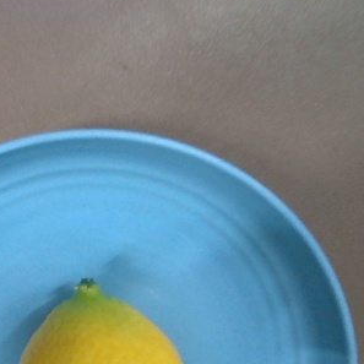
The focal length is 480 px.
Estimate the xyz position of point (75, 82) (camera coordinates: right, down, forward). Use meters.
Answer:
(-0.040, -0.037, 0.176)

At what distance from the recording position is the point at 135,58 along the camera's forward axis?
0.180 meters

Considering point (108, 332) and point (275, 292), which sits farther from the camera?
point (275, 292)

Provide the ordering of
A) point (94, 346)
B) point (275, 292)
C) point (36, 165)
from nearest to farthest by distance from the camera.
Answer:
point (94, 346) < point (36, 165) < point (275, 292)

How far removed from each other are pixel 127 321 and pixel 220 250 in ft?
0.157

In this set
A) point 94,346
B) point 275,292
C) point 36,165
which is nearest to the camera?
point 94,346

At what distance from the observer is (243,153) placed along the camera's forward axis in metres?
0.191

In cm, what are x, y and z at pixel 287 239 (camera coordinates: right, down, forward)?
(3.8, 2.1, 17.8)

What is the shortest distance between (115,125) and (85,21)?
0.039 meters

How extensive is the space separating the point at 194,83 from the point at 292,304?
0.091 m

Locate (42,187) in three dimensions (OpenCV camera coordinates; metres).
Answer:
(-0.050, 0.002, 0.165)

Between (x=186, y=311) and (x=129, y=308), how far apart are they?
1.17 inches

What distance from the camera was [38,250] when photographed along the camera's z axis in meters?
0.168

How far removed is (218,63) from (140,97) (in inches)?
1.27

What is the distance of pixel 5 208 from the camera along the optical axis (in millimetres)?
162

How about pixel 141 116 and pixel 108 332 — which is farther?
pixel 141 116

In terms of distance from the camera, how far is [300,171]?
19.7 cm

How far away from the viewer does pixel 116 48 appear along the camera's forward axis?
17.9cm

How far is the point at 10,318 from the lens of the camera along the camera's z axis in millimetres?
167

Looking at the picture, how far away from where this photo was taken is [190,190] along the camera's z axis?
17.8 centimetres

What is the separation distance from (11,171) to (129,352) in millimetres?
73

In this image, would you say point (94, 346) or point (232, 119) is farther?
point (232, 119)

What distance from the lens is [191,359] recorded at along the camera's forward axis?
18.3 centimetres
